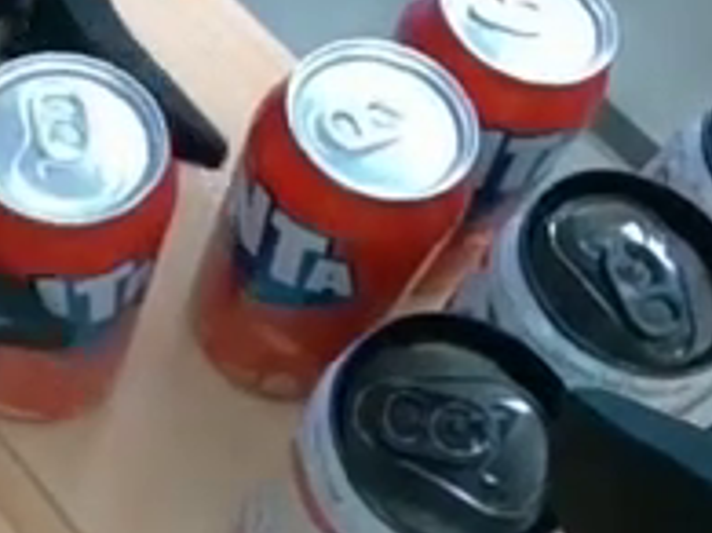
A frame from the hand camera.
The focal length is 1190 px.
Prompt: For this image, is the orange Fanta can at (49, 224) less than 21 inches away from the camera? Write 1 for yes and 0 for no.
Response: 1

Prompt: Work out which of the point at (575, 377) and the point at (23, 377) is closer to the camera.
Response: The point at (575, 377)

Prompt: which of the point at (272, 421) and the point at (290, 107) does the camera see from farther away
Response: The point at (272, 421)

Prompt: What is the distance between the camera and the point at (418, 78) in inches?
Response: Around 13.6 inches

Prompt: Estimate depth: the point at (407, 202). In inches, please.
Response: Around 12.7 inches

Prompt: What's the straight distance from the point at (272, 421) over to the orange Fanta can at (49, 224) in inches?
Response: Around 5.7 inches

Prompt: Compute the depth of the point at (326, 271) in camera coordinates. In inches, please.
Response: Around 13.4 inches

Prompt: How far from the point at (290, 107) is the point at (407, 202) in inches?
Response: Around 1.6 inches

